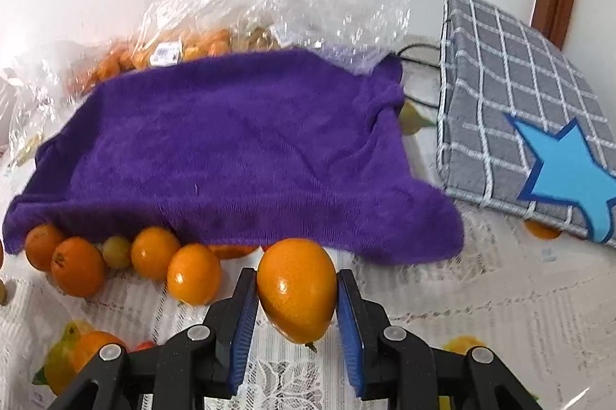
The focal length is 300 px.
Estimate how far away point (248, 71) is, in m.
0.296
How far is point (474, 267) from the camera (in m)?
0.162
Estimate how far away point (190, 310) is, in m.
0.163
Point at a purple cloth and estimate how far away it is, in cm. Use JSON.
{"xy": [267, 147], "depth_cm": 23.4}
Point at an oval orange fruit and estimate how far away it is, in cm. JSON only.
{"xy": [296, 273], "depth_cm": 10.3}
